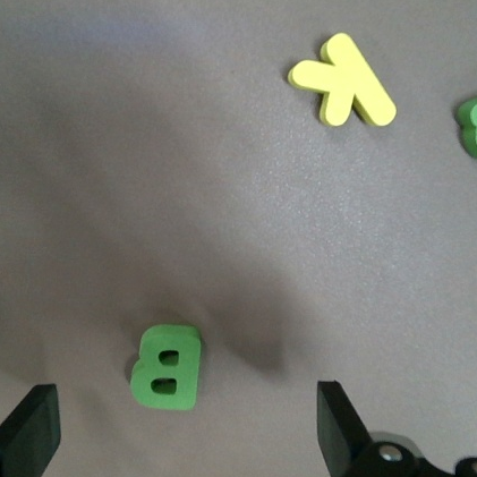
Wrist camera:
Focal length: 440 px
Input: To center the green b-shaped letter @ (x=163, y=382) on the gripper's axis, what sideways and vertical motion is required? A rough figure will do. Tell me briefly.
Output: Shift it 1 centimetre left and 0 centimetres up.
